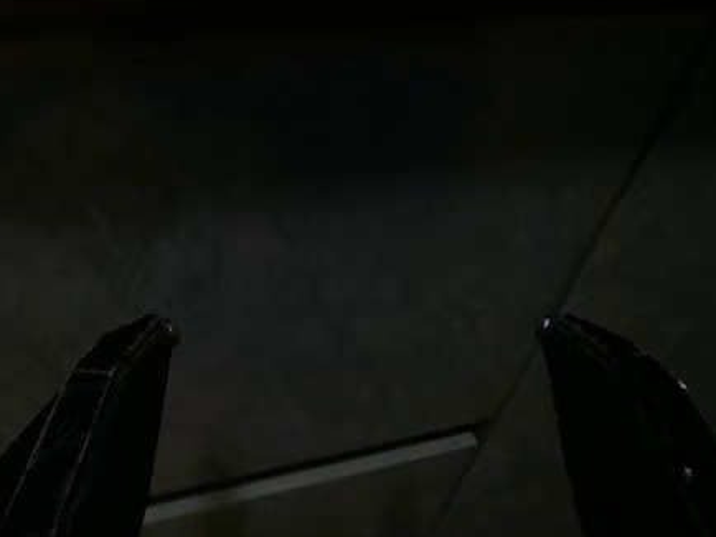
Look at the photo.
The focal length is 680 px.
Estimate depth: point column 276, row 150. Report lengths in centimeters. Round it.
16 cm or so.

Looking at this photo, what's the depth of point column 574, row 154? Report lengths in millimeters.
I'd say 205 mm.

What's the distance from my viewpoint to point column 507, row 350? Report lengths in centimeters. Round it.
27 cm.

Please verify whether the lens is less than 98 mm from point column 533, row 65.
No

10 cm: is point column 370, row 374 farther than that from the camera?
Yes

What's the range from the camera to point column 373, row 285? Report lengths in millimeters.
That's 213 mm.

